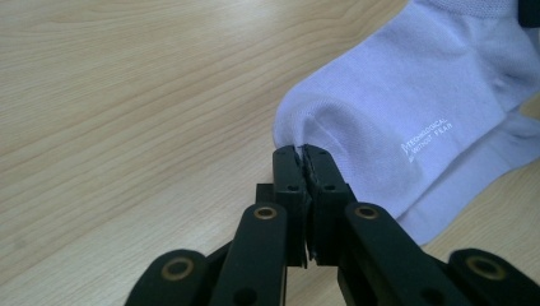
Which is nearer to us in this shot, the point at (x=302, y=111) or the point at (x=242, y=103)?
the point at (x=302, y=111)
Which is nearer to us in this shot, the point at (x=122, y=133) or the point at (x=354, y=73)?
the point at (x=354, y=73)
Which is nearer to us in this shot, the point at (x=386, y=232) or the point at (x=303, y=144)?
the point at (x=386, y=232)
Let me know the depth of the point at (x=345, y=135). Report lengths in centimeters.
12.0 cm
